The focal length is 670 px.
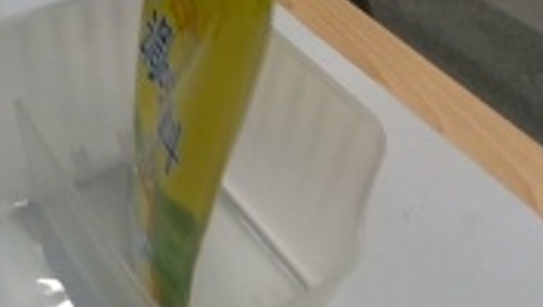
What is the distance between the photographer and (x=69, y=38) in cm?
27.3

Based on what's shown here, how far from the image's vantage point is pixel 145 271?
21.9 centimetres

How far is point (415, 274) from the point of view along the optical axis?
1.006 ft

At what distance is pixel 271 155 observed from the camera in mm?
295

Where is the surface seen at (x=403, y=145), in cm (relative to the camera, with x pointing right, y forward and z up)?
(6.7, 36.5, 0.3)

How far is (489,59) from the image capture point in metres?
1.534

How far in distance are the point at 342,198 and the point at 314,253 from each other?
3.6 centimetres

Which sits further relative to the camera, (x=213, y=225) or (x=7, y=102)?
(x=213, y=225)

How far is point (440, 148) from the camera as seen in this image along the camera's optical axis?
367 mm

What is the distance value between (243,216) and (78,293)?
87 millimetres

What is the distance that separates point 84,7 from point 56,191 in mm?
80

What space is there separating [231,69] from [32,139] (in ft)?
0.503

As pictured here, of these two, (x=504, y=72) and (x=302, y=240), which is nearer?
(x=302, y=240)

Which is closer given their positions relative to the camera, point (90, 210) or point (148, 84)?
point (148, 84)

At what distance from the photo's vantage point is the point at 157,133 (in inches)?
7.73

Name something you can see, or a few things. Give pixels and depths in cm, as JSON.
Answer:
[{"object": "pouch", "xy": [204, 66], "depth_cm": 15.7}]

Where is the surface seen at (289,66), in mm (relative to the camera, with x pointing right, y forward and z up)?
(6, 267, 33)

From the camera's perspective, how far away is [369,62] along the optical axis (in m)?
0.446
